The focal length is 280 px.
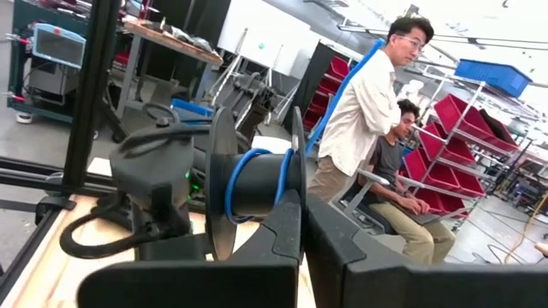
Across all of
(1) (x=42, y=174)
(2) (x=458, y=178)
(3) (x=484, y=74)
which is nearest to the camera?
(1) (x=42, y=174)

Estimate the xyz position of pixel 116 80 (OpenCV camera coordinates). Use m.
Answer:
(-1.408, -0.663, 2.444)

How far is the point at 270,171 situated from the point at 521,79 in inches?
139.04

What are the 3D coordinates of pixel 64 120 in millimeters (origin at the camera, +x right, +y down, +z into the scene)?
(-1673, -280, 2178)

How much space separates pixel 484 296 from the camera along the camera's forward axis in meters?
0.035

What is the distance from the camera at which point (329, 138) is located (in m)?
1.560

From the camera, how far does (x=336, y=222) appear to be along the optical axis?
7.6cm

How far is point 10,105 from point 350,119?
7.884 ft

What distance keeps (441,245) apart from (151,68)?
3.295 metres

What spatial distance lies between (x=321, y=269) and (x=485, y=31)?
208.73 inches

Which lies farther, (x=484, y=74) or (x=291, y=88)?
(x=291, y=88)

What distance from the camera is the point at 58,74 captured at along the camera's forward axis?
2.108 m

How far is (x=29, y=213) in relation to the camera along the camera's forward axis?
1.437m

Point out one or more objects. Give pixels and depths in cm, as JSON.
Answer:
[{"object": "spool", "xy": [253, 183], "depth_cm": 12.9}]

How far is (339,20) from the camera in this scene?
17.545ft

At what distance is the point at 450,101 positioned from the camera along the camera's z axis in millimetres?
2962

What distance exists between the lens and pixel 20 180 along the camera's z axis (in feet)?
1.919
